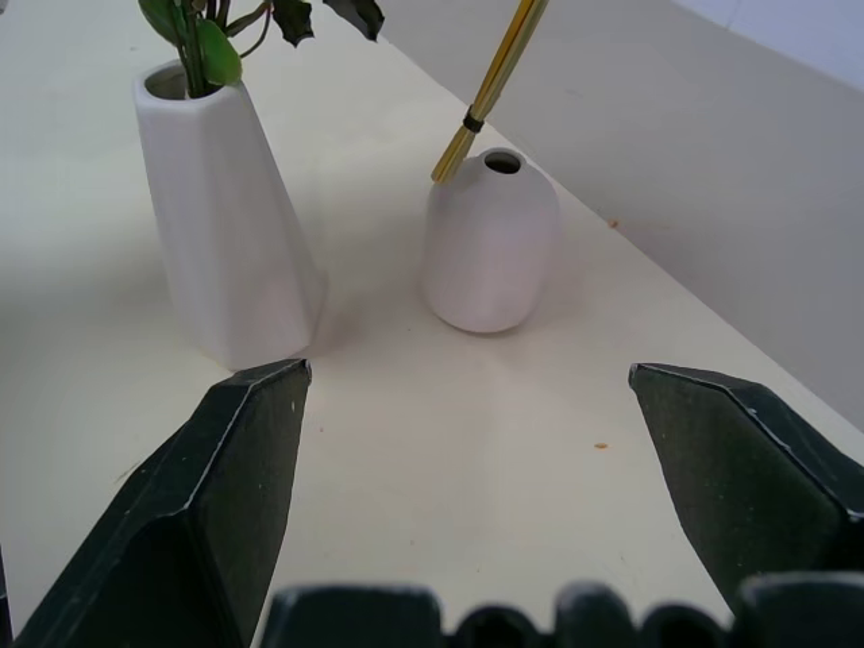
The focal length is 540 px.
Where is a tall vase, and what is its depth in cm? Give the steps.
Pixel: (245, 277)
Edges: (160, 238), (283, 188)
Size in the image = √((283 − 160)² + (238 − 188)²) = 133 px
Real size ≈ 5.9 cm
Depth = focal length × real size ÷ size in the image = 540 × 5.9 ÷ 133 = 24.0 cm
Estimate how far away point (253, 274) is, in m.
0.248
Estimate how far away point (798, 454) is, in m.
0.063
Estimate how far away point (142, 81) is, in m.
0.205
